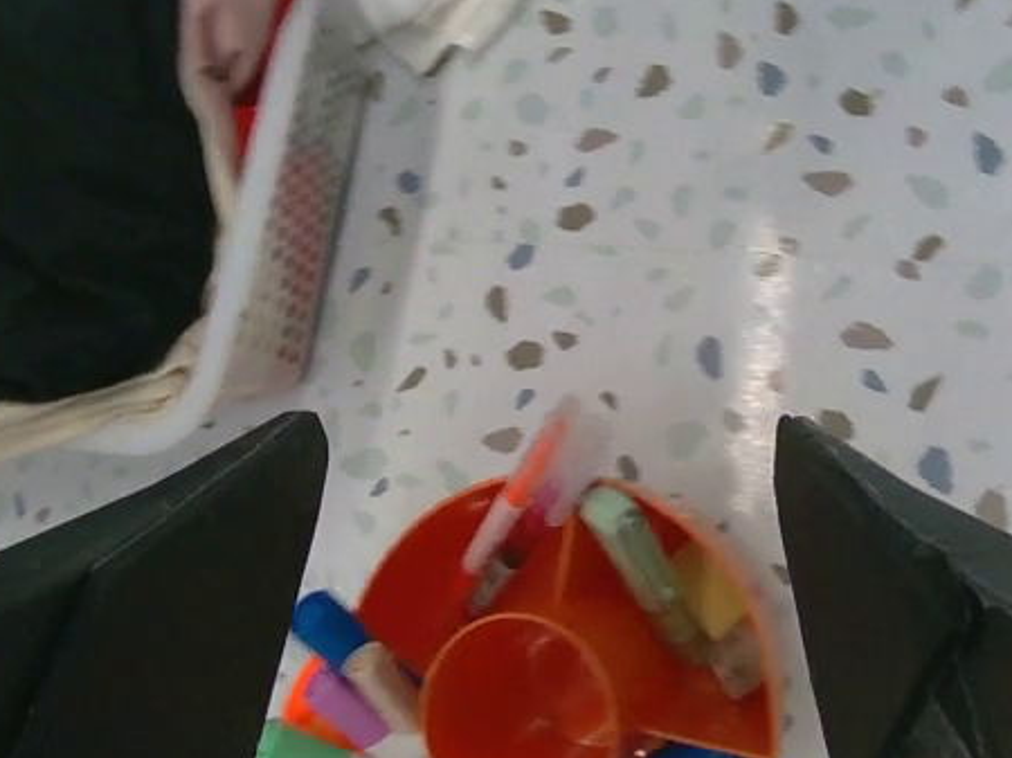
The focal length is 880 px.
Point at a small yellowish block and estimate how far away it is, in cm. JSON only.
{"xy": [711, 597], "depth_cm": 31.1}
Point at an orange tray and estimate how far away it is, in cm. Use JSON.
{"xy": [547, 696], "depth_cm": 30.9}
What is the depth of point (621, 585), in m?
0.30
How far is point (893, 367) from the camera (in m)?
0.36
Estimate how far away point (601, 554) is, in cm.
29.7
